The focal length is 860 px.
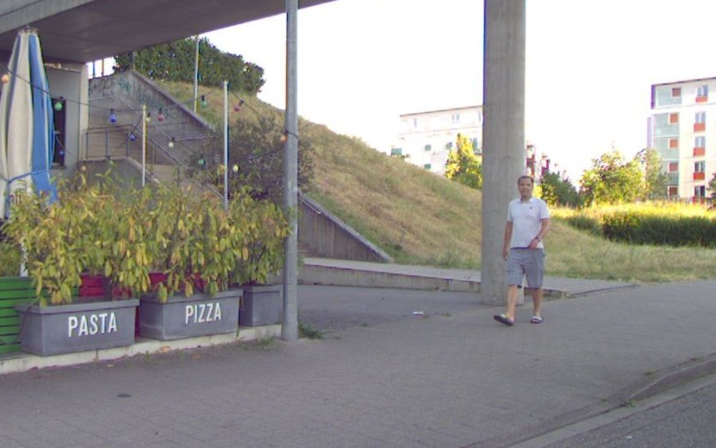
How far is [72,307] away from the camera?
7058 mm

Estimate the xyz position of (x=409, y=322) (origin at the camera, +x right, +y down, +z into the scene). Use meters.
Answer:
(0.57, 1.12, 10.37)

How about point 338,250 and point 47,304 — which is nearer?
point 47,304

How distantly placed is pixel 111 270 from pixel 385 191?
64.5 ft

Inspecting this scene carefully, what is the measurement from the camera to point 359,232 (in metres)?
20.9

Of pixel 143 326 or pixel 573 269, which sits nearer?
pixel 143 326

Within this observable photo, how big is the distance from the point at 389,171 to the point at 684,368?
851 inches

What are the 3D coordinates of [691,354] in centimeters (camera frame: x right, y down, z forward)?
(304, 117, 867)

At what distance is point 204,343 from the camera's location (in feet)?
27.2

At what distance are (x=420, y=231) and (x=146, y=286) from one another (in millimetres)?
15966

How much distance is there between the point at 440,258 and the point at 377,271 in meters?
4.41

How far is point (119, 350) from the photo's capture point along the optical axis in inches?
299

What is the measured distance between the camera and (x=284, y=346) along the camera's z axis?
331 inches

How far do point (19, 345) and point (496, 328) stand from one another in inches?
210

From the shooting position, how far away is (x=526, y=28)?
12.9m

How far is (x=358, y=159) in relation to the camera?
28.8 m

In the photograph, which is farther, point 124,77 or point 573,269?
point 124,77

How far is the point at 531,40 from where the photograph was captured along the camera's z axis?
1312 centimetres

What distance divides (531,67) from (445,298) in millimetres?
3523

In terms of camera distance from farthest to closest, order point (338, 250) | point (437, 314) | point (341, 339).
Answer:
point (338, 250) → point (437, 314) → point (341, 339)

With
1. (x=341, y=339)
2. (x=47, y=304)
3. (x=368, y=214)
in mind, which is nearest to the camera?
(x=47, y=304)

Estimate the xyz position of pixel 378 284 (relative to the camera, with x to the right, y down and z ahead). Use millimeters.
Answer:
(337, 1071, 16095)

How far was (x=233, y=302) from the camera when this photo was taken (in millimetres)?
8539
